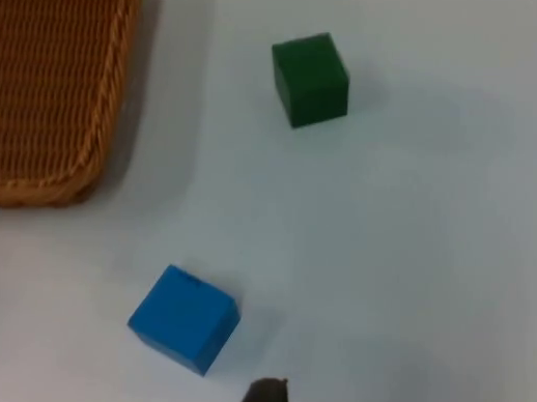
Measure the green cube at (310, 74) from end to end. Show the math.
Actual size ≈ 6.6 cm
Endpoints: (301, 38), (322, 122)
Size in pixels = √((322 − 301)² + (122 − 38)²) = 87 px
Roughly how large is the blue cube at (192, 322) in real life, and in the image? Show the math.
Actual size ≈ 6.1 cm
Endpoints: (148, 294), (225, 343)
Size in pixels = √((225 − 148)² + (343 − 294)²) = 91 px
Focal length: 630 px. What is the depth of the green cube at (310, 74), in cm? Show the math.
Depth = focal length × actual size ÷ size in pixels = 630 × 6.6 ÷ 87 = 47.8 cm
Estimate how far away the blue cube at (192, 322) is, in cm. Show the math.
Depth = focal length × actual size ÷ size in pixels = 630 × 6.1 ÷ 91 = 42.2 cm
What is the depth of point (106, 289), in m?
0.458
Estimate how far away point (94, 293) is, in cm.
45.7
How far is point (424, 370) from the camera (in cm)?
43.5
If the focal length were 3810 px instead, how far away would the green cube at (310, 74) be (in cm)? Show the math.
Depth = focal length × actual size ÷ size in pixels = 3810 × 6.6 ÷ 87 = 289.0 cm
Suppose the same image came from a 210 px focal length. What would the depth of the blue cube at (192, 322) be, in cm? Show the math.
Depth = focal length × actual size ÷ size in pixels = 210 × 6.1 ÷ 91 = 14.1 cm
